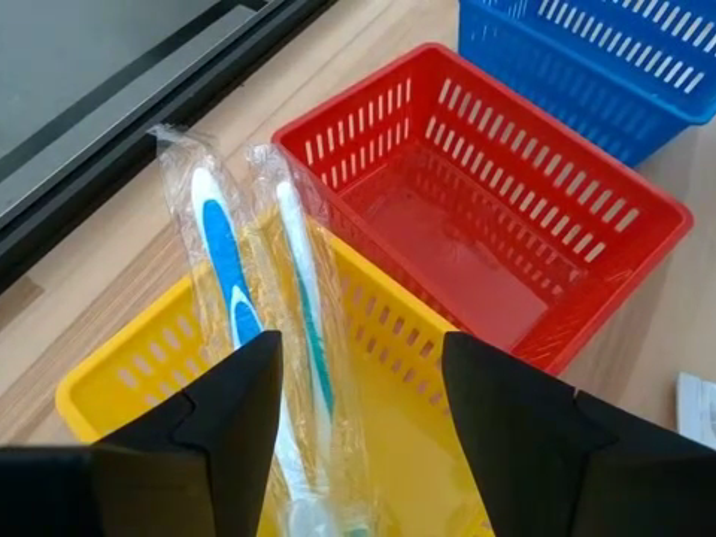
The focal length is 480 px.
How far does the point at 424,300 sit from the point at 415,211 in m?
0.09

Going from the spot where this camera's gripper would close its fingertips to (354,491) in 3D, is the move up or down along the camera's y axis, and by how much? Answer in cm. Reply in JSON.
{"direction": "down", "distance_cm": 6.2}

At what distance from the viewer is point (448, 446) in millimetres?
209

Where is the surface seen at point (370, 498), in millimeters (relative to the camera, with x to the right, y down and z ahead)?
(5, 91, 190)

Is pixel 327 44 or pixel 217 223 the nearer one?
pixel 217 223

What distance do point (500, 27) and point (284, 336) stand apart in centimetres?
22.3

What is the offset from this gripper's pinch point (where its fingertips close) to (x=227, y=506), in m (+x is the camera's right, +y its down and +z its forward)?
(-0.020, 0.013, -0.043)

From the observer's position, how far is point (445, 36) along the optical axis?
0.36 metres

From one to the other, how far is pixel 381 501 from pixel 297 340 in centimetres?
7.9

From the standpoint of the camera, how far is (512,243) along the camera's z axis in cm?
26.6

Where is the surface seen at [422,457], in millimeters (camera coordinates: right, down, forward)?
(27, 80, 207)

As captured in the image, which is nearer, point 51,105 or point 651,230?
point 651,230

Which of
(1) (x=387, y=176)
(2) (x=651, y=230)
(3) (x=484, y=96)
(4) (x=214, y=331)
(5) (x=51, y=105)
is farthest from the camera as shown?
(5) (x=51, y=105)

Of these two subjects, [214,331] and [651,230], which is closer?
[214,331]

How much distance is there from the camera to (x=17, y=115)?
4.635 feet

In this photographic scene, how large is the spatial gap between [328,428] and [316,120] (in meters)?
0.14

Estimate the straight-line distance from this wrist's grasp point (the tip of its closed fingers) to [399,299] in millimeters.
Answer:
74

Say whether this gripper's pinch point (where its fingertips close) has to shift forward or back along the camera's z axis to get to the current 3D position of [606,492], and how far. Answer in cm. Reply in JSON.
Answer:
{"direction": "back", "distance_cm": 5.3}

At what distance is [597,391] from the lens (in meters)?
0.23

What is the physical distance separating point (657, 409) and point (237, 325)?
194 millimetres

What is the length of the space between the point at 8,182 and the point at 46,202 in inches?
53.03

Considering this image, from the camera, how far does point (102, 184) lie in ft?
0.83

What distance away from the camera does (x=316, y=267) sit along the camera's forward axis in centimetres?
18.6

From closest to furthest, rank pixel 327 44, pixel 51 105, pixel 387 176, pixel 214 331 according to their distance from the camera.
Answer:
pixel 214 331 → pixel 387 176 → pixel 327 44 → pixel 51 105

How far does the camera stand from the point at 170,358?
0.621 feet

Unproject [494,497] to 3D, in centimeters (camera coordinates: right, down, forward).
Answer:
(2.3, 3.9, 8.4)

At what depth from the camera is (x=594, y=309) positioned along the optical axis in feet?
0.63
